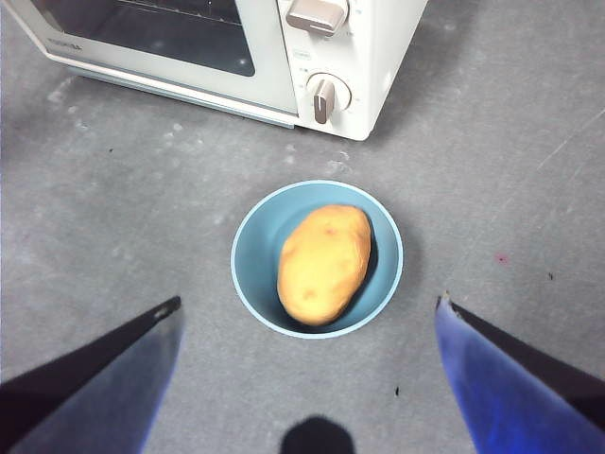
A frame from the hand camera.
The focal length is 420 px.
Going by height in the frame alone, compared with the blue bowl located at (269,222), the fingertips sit lower.
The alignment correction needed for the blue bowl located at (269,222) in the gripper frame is 3.2 centimeters left and 4.8 centimeters down.
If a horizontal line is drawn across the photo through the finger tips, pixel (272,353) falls below it.
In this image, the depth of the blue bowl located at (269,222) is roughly 33.9 centimeters.
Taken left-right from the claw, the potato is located 1.1 centimeters right.
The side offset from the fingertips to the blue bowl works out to 3.2 centimeters left.
